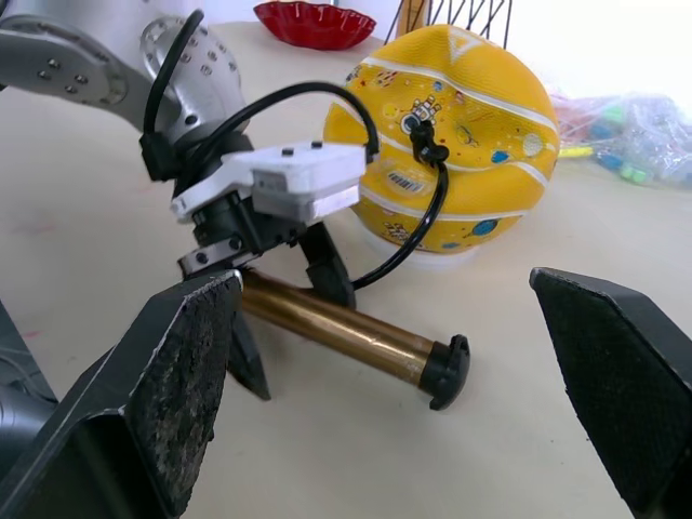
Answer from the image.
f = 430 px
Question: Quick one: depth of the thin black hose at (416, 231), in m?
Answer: 0.268m.

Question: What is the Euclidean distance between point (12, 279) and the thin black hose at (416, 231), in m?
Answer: 0.285m.

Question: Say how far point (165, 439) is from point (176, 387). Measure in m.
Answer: 0.008m.

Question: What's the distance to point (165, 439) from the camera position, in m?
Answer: 0.064m.

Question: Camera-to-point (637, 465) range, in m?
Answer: 0.067m.

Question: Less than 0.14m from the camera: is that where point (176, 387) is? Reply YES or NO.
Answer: YES.

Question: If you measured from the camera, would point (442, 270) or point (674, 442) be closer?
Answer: Point (674, 442).

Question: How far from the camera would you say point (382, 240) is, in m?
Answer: 0.338m.

